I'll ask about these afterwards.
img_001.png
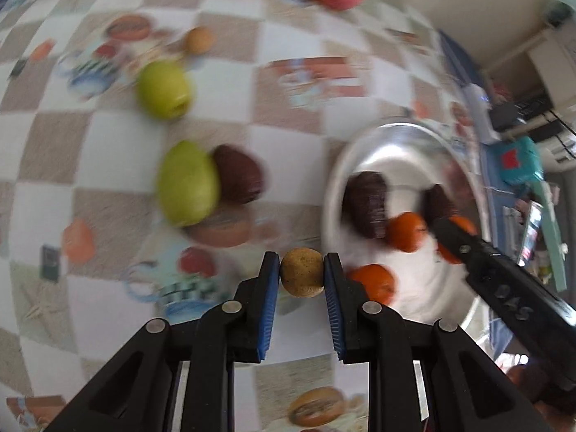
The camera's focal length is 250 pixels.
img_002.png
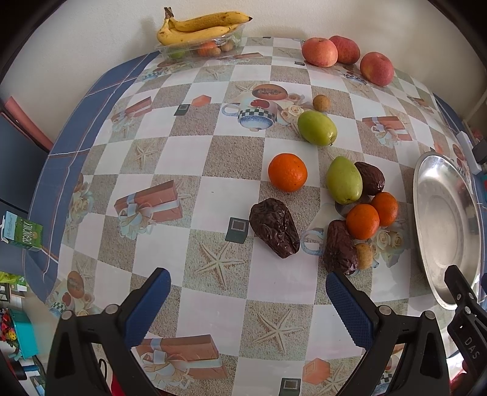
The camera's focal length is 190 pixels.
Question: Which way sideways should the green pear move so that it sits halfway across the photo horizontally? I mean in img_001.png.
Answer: Right.

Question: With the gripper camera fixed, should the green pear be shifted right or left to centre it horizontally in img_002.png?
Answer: Left.

